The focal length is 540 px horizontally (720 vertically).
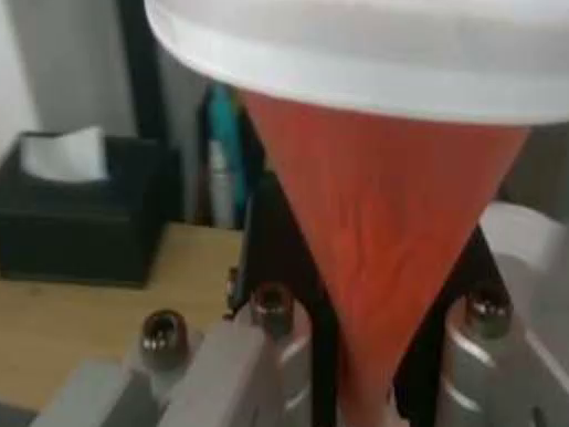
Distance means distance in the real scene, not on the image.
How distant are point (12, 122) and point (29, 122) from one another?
0.022m

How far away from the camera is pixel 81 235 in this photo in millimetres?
671

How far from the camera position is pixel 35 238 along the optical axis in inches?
26.69

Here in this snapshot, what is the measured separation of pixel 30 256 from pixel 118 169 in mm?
136

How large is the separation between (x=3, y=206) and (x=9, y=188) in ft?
0.093

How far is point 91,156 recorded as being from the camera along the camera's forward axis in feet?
2.294

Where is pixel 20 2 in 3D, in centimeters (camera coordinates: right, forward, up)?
(-34.4, 69.9, 20.6)

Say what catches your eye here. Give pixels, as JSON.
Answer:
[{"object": "cup", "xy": [380, 173]}]

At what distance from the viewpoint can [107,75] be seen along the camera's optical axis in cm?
87.3

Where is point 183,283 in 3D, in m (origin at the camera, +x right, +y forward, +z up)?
(-0.133, 0.720, -0.070)

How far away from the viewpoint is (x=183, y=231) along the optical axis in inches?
31.04

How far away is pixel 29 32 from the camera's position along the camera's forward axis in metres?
0.721

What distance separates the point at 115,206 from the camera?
2.218 ft

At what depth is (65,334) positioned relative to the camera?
66.9 centimetres

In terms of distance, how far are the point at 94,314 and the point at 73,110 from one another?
0.263 m
